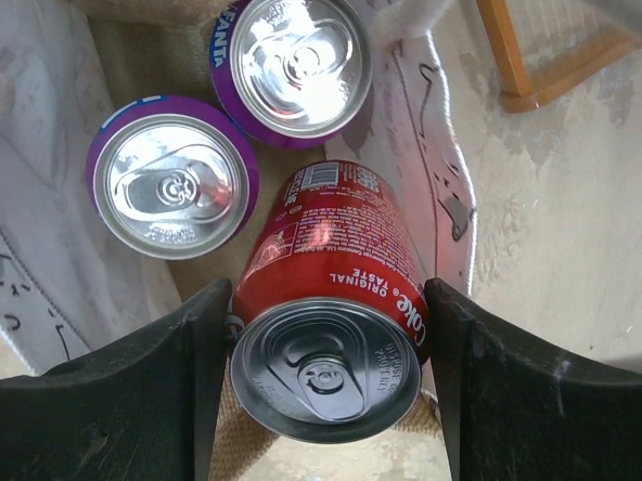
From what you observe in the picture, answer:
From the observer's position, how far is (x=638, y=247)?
15.75 inches

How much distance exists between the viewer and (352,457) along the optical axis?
375mm

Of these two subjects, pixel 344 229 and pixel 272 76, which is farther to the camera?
pixel 272 76

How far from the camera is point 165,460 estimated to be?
8.5 cm

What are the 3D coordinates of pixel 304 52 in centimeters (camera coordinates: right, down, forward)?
(-0.6, -6.8, 15.4)

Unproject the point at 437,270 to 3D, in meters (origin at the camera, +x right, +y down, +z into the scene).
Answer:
(0.051, 0.013, 0.183)

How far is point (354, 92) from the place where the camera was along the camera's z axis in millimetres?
164

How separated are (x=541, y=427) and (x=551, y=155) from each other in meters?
0.332

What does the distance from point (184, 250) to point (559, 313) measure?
36.8cm

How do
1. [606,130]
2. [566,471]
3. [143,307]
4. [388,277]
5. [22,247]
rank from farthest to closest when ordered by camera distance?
1. [606,130]
2. [143,307]
3. [22,247]
4. [388,277]
5. [566,471]

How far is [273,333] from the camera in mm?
117

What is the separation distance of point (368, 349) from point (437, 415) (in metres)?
0.077

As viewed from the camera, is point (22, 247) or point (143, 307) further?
point (143, 307)

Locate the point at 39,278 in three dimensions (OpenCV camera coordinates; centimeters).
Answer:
(-9.4, 1.3, 14.3)

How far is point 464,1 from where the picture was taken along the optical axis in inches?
11.12

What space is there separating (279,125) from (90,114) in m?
0.110

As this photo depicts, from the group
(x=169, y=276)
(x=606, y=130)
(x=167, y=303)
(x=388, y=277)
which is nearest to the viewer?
(x=388, y=277)

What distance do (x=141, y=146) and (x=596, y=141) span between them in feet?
1.177

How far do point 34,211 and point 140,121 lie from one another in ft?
0.163

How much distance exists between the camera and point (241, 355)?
120 mm

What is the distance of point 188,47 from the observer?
24.4 cm

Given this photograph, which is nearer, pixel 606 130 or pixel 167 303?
pixel 167 303

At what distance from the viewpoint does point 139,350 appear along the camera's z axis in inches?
3.37
